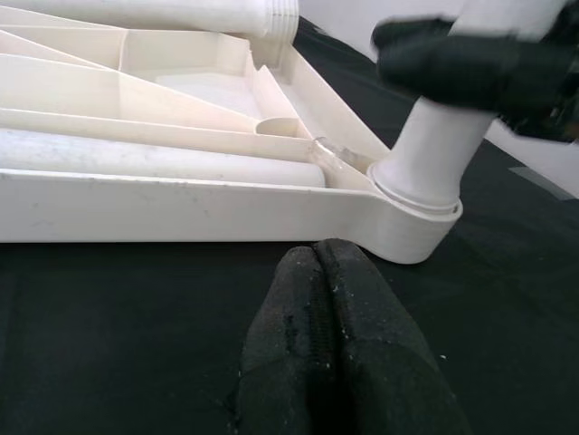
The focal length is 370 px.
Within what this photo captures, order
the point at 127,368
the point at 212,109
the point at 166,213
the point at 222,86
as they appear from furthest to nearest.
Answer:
1. the point at 222,86
2. the point at 212,109
3. the point at 166,213
4. the point at 127,368

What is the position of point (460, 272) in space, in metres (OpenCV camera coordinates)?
(0.106, 0.034, 0.240)

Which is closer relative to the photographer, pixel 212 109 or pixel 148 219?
pixel 148 219

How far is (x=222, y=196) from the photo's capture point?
178 millimetres

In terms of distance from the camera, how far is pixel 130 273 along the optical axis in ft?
0.57

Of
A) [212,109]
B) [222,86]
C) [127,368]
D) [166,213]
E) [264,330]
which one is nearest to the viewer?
[264,330]

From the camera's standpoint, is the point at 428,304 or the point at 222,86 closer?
the point at 428,304

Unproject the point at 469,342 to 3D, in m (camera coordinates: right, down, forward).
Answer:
(0.092, 0.064, 0.194)

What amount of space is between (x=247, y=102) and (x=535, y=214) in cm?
28.1

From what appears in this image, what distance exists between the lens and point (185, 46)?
0.37 meters

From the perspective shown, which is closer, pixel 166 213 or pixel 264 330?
pixel 264 330

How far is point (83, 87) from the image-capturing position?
23.8 centimetres

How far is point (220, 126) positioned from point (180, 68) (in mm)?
165

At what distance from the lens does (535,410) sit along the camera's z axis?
171 mm

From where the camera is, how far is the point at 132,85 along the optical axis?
0.24 m

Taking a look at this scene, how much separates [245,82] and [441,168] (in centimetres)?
25.2

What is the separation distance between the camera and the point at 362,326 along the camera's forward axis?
0.06 m

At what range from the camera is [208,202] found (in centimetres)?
17.9

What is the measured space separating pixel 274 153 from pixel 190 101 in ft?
0.21

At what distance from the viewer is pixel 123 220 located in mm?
176

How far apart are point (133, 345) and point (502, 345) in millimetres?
182

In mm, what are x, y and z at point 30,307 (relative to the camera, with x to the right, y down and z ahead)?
(-106, 36, 151)

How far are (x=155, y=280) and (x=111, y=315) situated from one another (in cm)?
2.5
